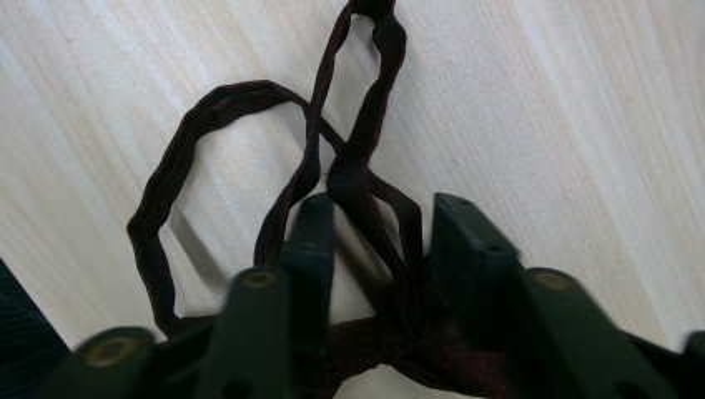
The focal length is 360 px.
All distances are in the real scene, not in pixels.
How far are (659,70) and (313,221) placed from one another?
0.436 ft

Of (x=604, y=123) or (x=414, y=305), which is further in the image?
(x=604, y=123)

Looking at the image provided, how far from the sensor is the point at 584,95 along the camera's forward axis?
12.5 cm

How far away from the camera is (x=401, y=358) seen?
11.8 centimetres

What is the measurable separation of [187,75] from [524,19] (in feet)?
0.372

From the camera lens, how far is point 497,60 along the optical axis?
12.1cm

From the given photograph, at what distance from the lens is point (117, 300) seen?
0.409 ft

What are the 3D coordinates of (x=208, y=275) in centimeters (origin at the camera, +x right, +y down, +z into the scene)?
(-5.0, 2.6, 12.5)

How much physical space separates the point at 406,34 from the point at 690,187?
11.8 cm

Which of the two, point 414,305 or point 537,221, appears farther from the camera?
point 537,221

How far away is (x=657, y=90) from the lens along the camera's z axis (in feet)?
0.413

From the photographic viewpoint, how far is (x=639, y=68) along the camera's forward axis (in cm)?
12.4

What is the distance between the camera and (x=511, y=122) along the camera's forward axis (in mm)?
124

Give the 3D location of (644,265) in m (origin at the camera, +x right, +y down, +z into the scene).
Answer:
(0.109, 0.025, 0.134)

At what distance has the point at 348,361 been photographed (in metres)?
0.118

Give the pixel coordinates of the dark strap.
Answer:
(358, 177)

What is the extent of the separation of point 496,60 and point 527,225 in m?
0.059

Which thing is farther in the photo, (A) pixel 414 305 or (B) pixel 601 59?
(B) pixel 601 59
